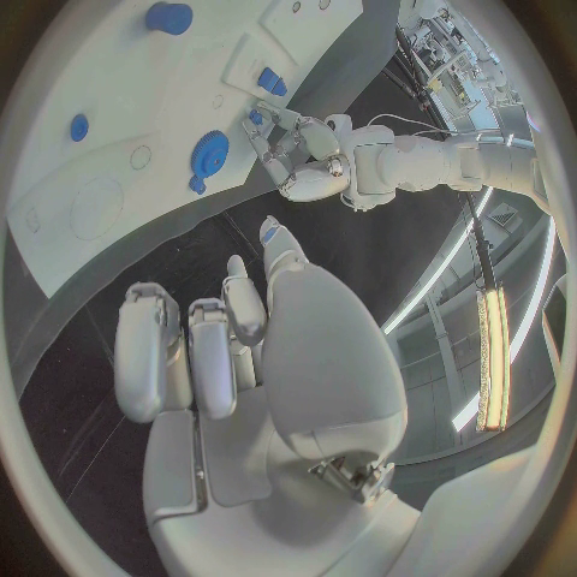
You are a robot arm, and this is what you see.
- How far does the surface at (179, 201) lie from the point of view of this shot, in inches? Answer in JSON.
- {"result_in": 8.4}
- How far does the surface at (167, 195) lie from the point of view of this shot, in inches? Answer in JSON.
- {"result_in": 7.2}
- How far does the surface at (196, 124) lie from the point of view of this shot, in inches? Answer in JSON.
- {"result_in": 5.5}
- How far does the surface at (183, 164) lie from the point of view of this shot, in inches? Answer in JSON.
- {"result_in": 6.6}
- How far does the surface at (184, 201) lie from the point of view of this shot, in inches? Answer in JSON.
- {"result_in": 8.8}
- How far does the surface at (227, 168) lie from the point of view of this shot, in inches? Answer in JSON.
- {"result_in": 10.4}
